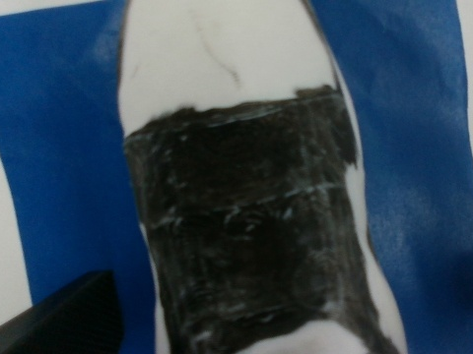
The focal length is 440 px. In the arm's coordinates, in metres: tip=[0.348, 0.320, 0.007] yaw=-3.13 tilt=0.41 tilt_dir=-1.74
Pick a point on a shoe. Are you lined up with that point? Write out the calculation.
Shoe: at (242, 226)
Spot straight below the gripper: (312, 299)
Error right in the picture ≈ -0.017 m
Error up in the picture ≈ 0.021 m
Picture right, in the arm's axes = (cos(yaw), sin(yaw)) = (cos(-3.13), sin(-3.13)) = (-1.000, -0.012)
Picture up, in the arm's axes = (-sin(yaw), cos(yaw)) = (0.012, -1.000)
Move = error right × picture right + error up × picture up = -0.017 × (-1.000, -0.012) + 0.021 × (0.012, -1.000) = (0.017, -0.021) m
New position = tip + move = (0.348, 0.320) + (0.017, -0.021) = (0.365, 0.299) m
Length of the move = √(0.017² + (-0.021)²) = 0.027 m
Lined up (within 0.02 m)? 0.027 ≥ 0.02, so no
